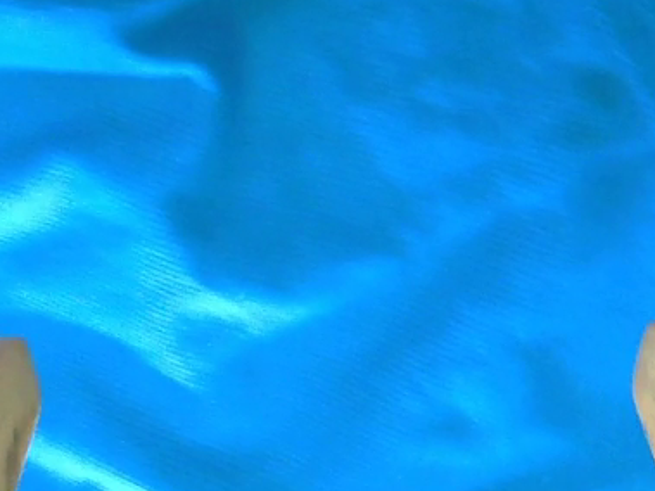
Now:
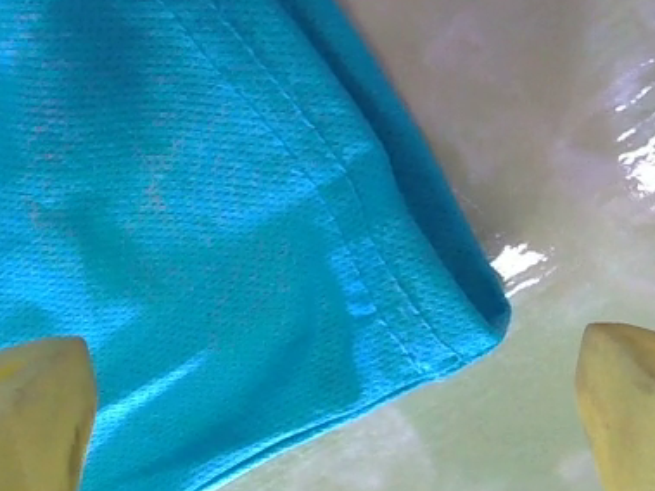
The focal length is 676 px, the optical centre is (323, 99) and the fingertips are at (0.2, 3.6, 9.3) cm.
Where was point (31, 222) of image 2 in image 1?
[497, 347]
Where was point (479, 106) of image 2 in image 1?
out of view
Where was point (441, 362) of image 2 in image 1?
out of view
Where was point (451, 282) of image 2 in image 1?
out of view
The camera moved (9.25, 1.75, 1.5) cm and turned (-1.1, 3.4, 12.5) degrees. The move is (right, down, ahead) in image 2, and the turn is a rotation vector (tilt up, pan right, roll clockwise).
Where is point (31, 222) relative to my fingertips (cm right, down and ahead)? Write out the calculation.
In image 1: (497, 347)
Lens distortion: small
Without the rotation = (497, 347) rotated by (1.1, -3.4, -12.5) degrees = (501, 291)
Disparity in x = 501 - 31 = 470 px
Pixels from centre = 501 - 323 = 178 px
Depth = (focal length * move right - pixels from centre * move ahead) / disparity = (676 * 9.25 - 178 * 1.5) / 470 = (6253 - 267) / 470 = 5986 / 470 = 12.7 cm
Right of the camera = (x - centre x) * depth / focal length = (31 - 323) * 12.7 / 676 = -5.5 cm
Down from the camera = (y - centre y) * depth / focal length = (222 - 99) * 12.7 / 676 = 2.3 cm
From the fingertips = (right, down, depth) - fingertips = (-5.5, 2.3, 12.7) - (0.2, 3.6, 9.3) = (-5.7, -1.3, 3.4) cm
Between the fingers? no
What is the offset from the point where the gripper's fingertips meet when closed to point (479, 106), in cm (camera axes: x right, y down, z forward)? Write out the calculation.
In image 1: out of view, so can't triangulate
Depth by eye ~ 11.6 cm
Right of the camera = (x - centre x) * depth / focal length = (479 - 323) * 11.6 / 676 = 2.7 cm
Down from the camera = (y - centre y) * depth / focal length = (106 - 99) * 11.6 / 676 = 0.1 cm
From the fingertips = (right, down, depth) - fingertips = (2.7, 0.1, 11.6) - (0.2, 3.6, 9.3) = (2.5, -3.5, 2.3) cm
Between the fingers? no
